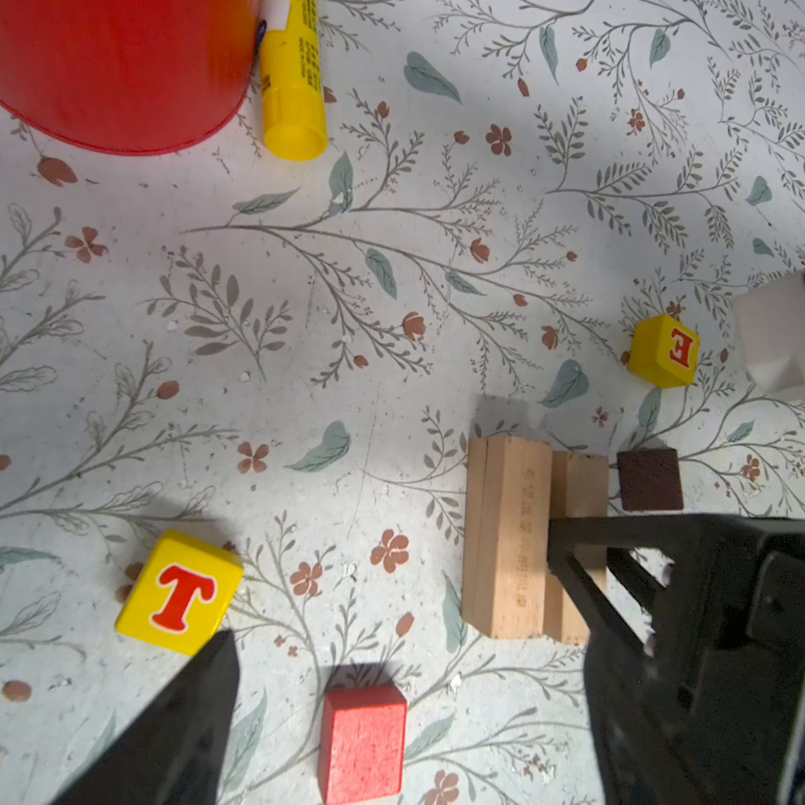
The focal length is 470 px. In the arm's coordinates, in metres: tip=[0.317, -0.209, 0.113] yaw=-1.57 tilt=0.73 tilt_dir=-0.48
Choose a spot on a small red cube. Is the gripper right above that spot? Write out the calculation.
Small red cube: pixel (361, 763)
Spot straight below the gripper: (308, 569)
Error right in the picture ~ 0.019 m
Error up in the picture ~ -0.063 m
Picture right, in the arm's axes = (cos(yaw), sin(yaw)) = (cos(-1.57), sin(-1.57)) = (0.001, -1.000)
Picture up, in the arm's axes = (-sin(yaw), cos(yaw)) = (1.000, 0.001)
Move = error right * picture right + error up * picture up = 0.019 * (0.001, -1.000) + (-0.063) * (1.000, 0.001) = (-0.063, -0.019) m
Target = tip + move = (0.317, -0.209) + (-0.063, -0.019) = (0.254, -0.228) m
Length of the move = sqrt((-0.063)**2 + (-0.019)**2) = 0.066 m
Lined up (within 0.02 m)? 0.066 >= 0.02, so no
